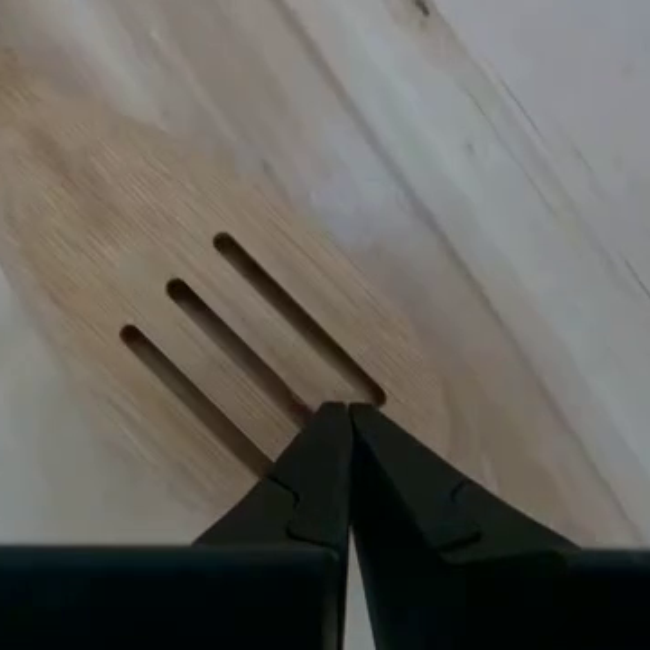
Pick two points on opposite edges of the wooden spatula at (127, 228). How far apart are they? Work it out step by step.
Physical size ~ 4.4 cm
Edge pixels: (38, 313), (201, 158)
Size in pixels = sqrt((201 - 38)**2 + (313 - 158)**2) = 225 px
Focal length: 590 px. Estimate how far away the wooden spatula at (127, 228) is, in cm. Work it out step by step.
Distance from the camera = focal length * physical size / size in pixels = 590 * 4.4 / 225 = 11.5 cm
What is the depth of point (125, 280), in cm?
11.4
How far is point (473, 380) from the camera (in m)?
0.12
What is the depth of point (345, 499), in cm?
7.0
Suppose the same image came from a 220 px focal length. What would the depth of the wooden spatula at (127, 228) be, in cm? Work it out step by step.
Distance from the camera = focal length * physical size / size in pixels = 220 * 4.4 / 225 = 4.3 cm
